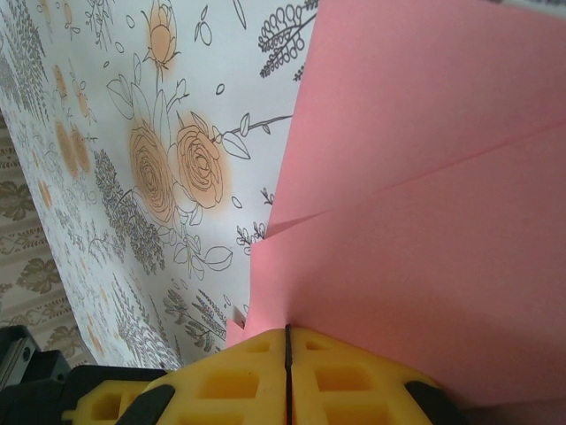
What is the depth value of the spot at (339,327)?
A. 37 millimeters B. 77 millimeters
B. 77 millimeters
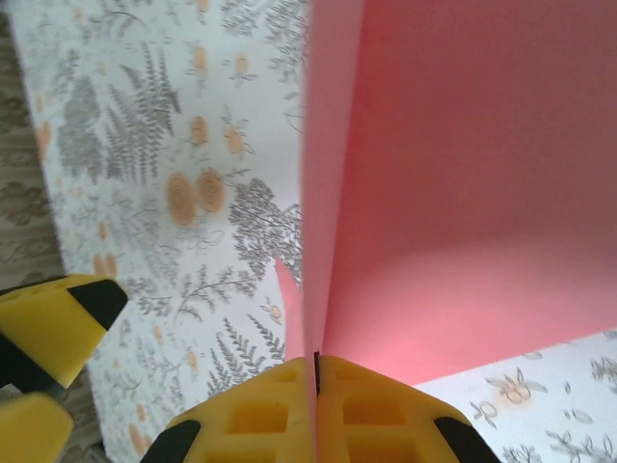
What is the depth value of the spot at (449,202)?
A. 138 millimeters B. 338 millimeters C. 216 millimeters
A. 138 millimeters
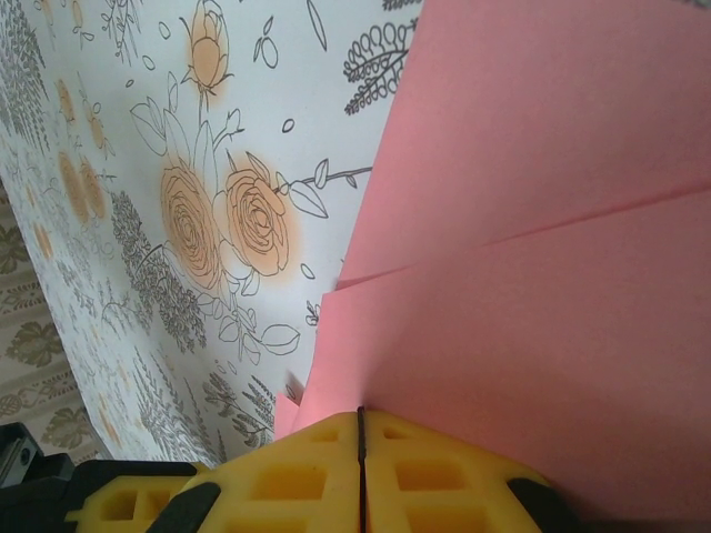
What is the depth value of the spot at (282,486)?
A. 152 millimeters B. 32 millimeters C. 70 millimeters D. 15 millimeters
C. 70 millimeters
